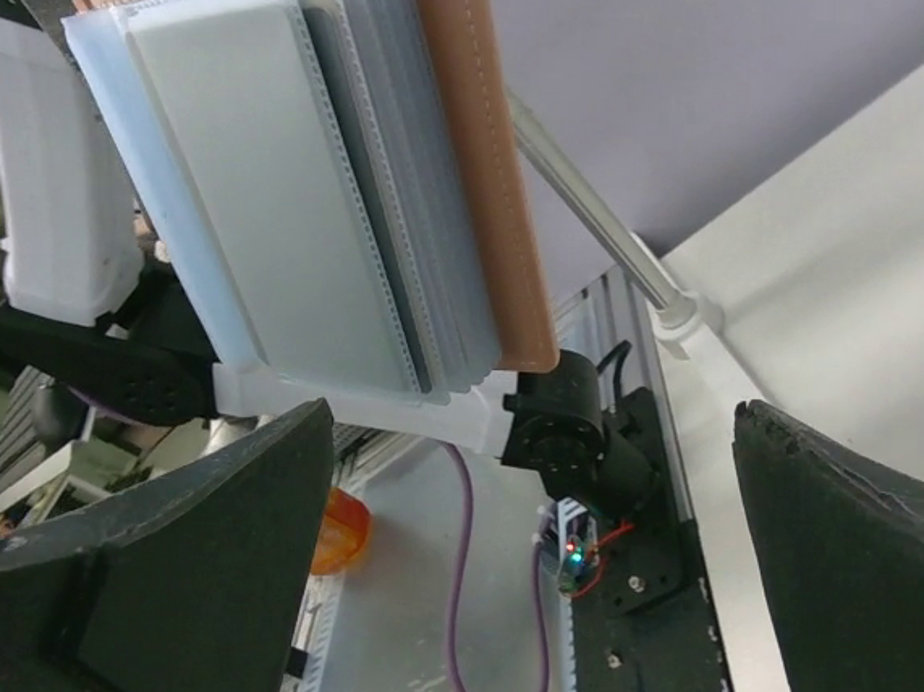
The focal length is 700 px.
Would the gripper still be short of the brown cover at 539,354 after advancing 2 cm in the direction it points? yes
